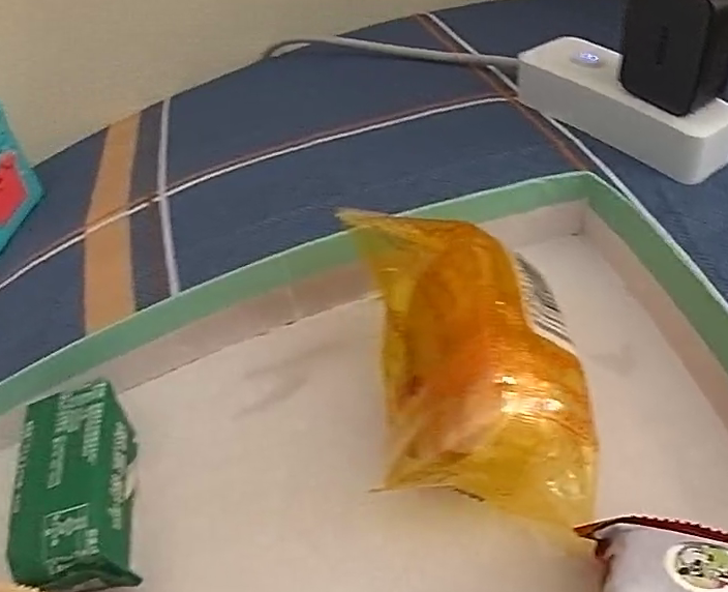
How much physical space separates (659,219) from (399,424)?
160 millimetres

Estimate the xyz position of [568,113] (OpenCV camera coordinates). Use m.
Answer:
(0.100, -0.100, 0.313)

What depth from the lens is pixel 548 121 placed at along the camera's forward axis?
32.1 cm

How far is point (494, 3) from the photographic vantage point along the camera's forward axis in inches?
18.32

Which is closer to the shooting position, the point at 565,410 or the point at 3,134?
the point at 565,410

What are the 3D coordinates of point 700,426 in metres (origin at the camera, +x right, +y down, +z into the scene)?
(0.107, 0.037, 0.179)

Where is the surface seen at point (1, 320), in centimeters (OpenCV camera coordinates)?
(-18.9, -0.2, 29.7)

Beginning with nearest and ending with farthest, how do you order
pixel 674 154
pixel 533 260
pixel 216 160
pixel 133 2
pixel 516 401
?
pixel 516 401
pixel 533 260
pixel 674 154
pixel 216 160
pixel 133 2

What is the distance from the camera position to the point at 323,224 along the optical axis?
0.925 feet

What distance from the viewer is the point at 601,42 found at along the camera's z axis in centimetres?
39.7

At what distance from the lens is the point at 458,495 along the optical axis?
17.9cm

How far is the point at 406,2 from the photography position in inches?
17.98

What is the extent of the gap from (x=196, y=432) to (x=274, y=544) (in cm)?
5.5

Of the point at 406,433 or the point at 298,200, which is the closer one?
the point at 406,433

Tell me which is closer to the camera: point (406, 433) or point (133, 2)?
point (406, 433)

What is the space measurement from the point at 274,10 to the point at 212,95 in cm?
7.9

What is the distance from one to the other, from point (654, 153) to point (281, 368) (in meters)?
0.20

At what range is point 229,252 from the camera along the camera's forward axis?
28.1 cm

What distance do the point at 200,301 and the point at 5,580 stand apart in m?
0.12

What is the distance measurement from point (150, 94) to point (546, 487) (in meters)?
0.41

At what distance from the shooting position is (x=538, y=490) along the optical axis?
152 millimetres

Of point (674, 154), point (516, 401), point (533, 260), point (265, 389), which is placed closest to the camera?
point (516, 401)

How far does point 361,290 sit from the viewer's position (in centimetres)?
24.3
